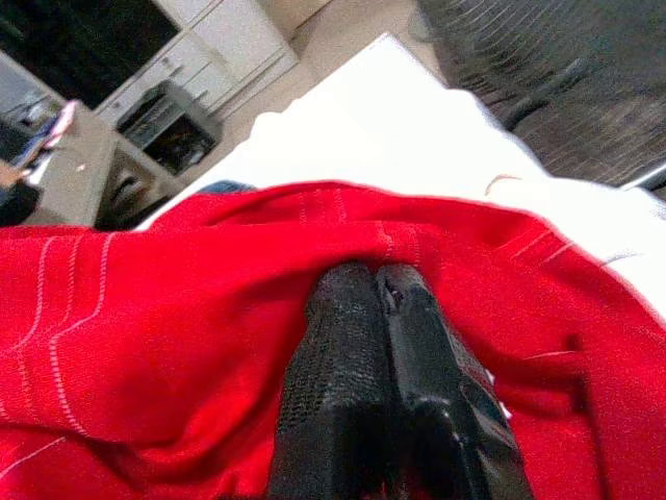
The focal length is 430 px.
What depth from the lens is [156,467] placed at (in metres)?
0.10

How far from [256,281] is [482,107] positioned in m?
0.25

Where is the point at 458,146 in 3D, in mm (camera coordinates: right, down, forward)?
(78, -68, 269)

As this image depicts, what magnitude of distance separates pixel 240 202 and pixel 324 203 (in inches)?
1.02

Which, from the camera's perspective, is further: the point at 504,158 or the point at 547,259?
the point at 504,158

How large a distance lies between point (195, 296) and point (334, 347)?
0.04m

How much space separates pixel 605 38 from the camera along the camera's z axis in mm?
420

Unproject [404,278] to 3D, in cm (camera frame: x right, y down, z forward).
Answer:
(1.3, 0.5, 8.2)

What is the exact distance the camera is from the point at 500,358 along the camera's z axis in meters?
0.10

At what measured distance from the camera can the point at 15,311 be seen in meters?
0.10

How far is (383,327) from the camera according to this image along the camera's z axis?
2.77 inches

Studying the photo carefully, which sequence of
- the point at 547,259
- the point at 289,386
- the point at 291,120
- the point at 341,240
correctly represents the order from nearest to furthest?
the point at 289,386, the point at 341,240, the point at 547,259, the point at 291,120

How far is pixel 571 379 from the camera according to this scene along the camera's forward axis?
10.1cm

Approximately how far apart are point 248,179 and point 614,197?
248 millimetres

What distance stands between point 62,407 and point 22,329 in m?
0.03

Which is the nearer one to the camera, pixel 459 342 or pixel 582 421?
pixel 459 342

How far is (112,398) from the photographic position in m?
0.09

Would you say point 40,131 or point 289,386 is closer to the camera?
point 289,386

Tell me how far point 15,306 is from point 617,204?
8.89 inches

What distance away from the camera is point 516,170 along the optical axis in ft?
0.79

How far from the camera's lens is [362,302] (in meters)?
0.07

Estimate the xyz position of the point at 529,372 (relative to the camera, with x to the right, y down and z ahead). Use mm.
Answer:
(46, 29, 100)

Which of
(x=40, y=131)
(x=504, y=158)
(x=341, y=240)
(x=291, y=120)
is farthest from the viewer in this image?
(x=40, y=131)
